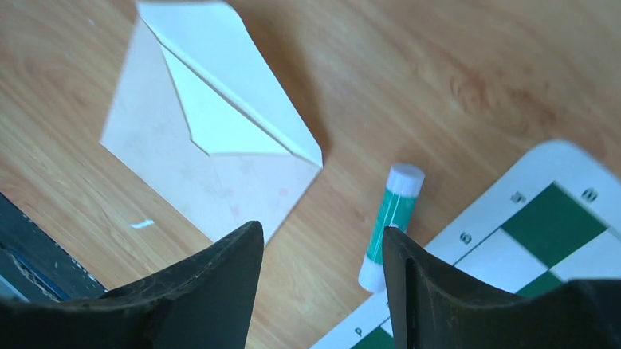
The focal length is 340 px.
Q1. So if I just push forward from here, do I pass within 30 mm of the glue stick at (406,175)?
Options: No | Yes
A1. No

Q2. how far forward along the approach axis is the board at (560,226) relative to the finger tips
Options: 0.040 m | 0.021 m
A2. 0.021 m

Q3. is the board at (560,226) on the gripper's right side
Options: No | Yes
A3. Yes

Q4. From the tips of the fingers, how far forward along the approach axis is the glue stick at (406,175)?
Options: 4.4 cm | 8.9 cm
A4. 4.4 cm

